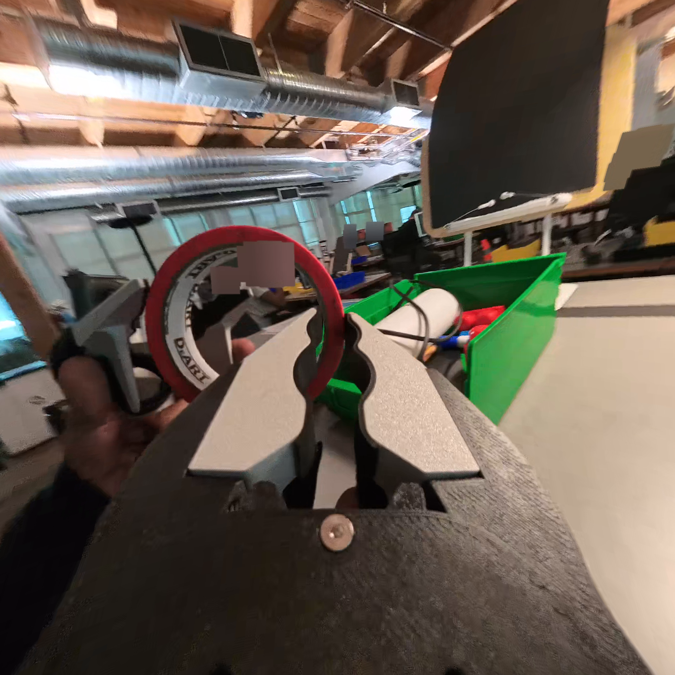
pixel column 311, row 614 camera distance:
4.2 centimeters.
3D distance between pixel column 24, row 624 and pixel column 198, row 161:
519.8 centimeters.
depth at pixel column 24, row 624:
18.8 centimeters.
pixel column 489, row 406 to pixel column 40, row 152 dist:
498.5 centimeters.
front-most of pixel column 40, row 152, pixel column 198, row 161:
Pixel column 40, row 152.
